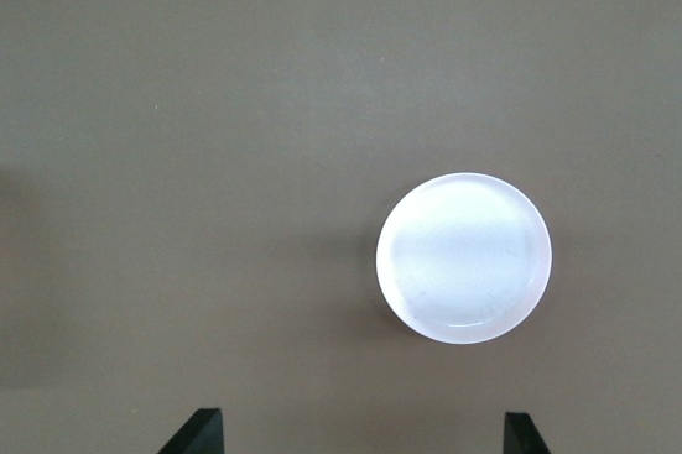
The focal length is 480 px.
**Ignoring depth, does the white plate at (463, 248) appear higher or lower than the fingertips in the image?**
In the image, the white plate at (463, 248) appears higher than the fingertips.

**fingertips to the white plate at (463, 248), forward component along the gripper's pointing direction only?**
Approximately 36.2 centimeters.

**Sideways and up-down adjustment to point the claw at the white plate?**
Shift 8.4 centimeters right and 1.9 centimeters up.

